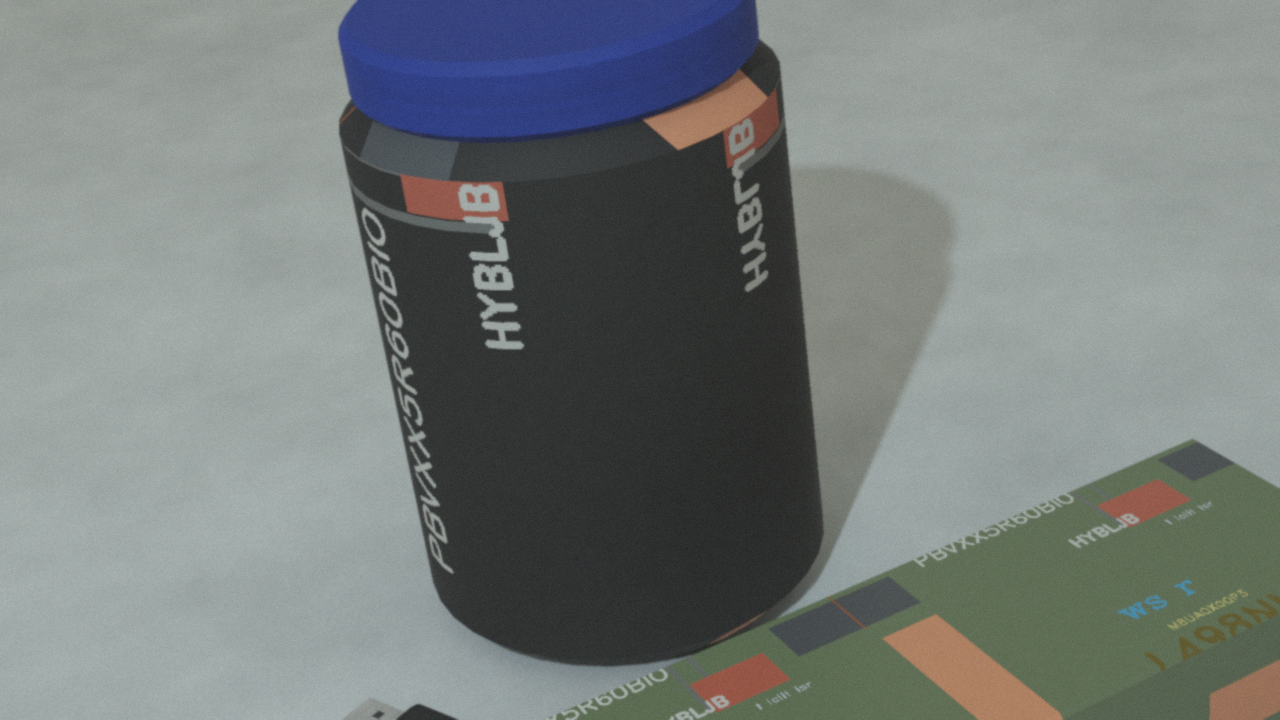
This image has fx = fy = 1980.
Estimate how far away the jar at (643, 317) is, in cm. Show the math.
Physical size: about 8.1 cm
Edges: (383, 342), (802, 302)
Size in the image = sqrt((802 - 383)^2 + (342 - 302)^2) = 421 px
Distance = focal length * physical size / size in the image = 1980 * 8.1 / 421 = 38.1 cm
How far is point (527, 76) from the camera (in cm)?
33.5
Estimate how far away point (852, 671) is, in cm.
32.7
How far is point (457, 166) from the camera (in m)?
0.345
